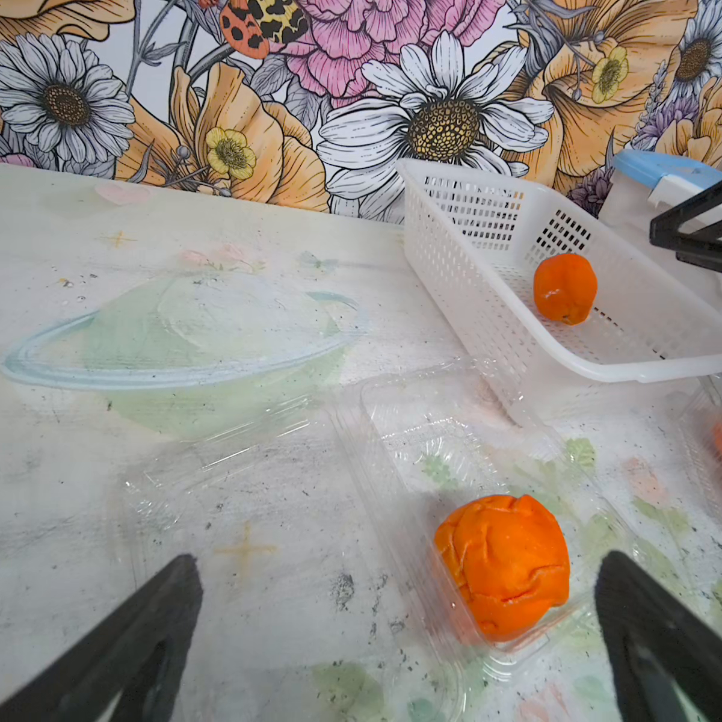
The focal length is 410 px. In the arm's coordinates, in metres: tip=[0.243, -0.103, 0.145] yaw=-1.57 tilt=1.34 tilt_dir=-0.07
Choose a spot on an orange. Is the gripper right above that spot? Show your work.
Orange: pixel (502, 547)
Where the gripper would land: (320, 708)
Gap right in the image ≈ 0.076 m
Gap up in the image ≈ 0.054 m
Image right, in the arm's axes = (cos(yaw), sin(yaw)) = (cos(-1.57), sin(-1.57)) = (0.001, -1.000)
Image up, in the arm's axes = (-sin(yaw), cos(yaw)) = (1.000, 0.001)
Move = gap right × image right + gap up × image up = 0.076 × (0.001, -1.000) + 0.054 × (1.000, 0.001) = (0.054, -0.076) m
New position = tip + move = (0.243, -0.103) + (0.054, -0.076) = (0.297, -0.179) m
Length of the move = √(0.054² + (-0.076)²) = 0.093 m
Lined up (within 0.02 m)? 0.093 ≥ 0.02, so no
